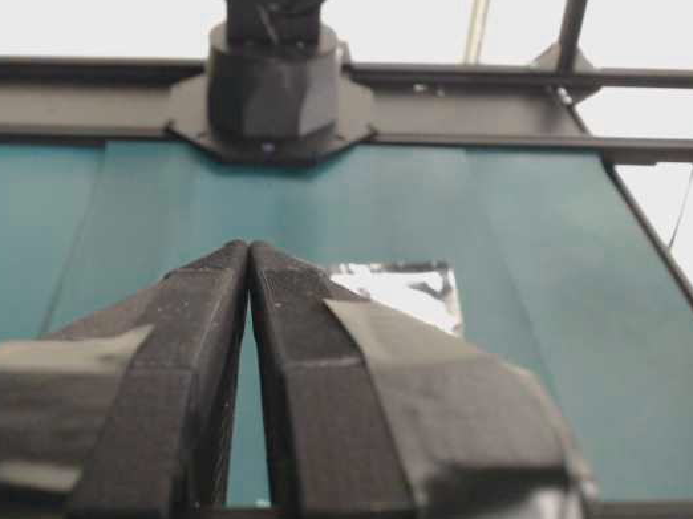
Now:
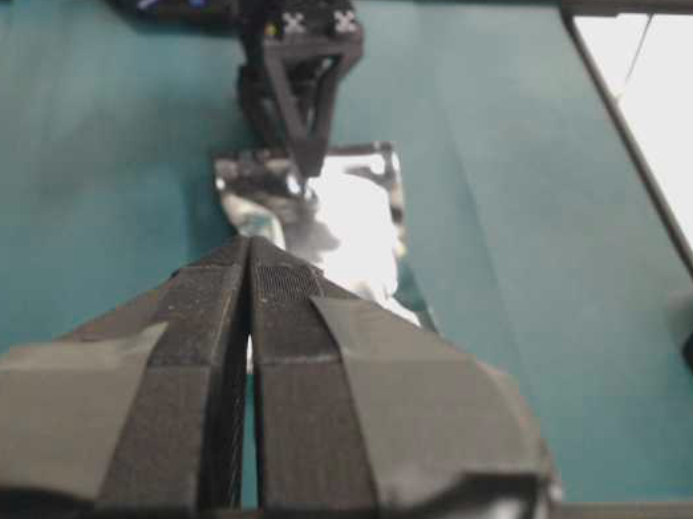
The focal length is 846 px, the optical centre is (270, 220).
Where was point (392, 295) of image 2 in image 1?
hidden
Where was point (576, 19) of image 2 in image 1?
[617, 166]
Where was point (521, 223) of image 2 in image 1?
[573, 334]
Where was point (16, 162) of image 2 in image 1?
[107, 274]
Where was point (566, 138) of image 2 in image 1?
[612, 264]
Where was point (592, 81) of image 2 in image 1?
[635, 217]
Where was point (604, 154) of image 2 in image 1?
[650, 278]
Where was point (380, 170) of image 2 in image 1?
[438, 286]
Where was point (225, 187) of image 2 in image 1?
hidden
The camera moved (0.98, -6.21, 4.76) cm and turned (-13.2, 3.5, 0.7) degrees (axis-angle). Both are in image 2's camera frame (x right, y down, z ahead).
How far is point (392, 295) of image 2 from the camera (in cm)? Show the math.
Match in image 1: hidden, so can't triangulate
Depth by eye ~ 48.7 cm
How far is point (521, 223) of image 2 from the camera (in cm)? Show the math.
Match in image 1: (573, 334)
Lens distortion: small
With the camera's turn undone = (573, 334) rotated by (13.2, -3.5, -0.7) degrees = (515, 134)
Disparity in y = 134 - 223 = -89 px
Pixels from centre = 134 - 220 = -86 px
Depth = (focal length * move down - pixels from centre * move ahead) / disparity = (846 * (-6.21) - (-86) * 4.76) / (-89) = (-5253.66 - (-409.36)) / (-89) = -4844.3 / (-89) = 54.4 cm
